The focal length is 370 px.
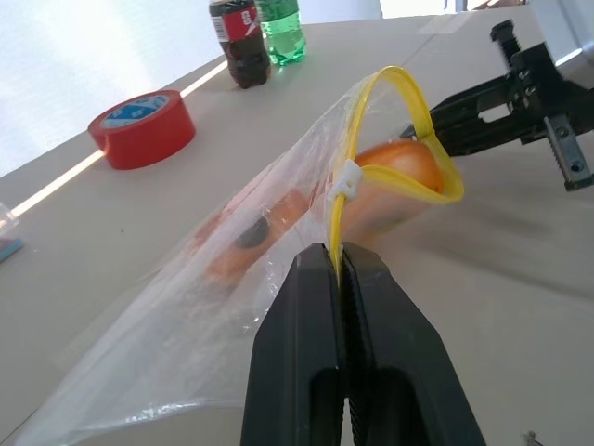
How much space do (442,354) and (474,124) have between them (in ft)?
0.61

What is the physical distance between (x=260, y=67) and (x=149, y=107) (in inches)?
6.17

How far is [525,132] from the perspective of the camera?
19.8 cm

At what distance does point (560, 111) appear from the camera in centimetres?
17.9

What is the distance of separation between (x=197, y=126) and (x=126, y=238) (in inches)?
7.92

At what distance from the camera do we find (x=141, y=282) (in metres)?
0.24

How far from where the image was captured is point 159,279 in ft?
0.77

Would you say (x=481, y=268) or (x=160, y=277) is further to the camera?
(x=160, y=277)

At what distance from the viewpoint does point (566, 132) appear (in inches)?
6.96

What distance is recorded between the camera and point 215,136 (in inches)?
16.08

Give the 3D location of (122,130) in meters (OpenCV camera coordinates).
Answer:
(-0.178, -0.097, 0.372)

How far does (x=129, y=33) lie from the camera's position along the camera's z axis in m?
0.67

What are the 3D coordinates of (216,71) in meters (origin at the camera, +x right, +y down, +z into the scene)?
(-0.129, -0.251, 0.590)

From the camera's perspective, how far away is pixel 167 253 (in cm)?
25.7

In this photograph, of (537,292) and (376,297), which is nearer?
(376,297)

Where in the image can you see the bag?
(279, 252)

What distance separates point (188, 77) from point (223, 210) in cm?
41.5

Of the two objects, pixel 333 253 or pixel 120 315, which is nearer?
pixel 333 253
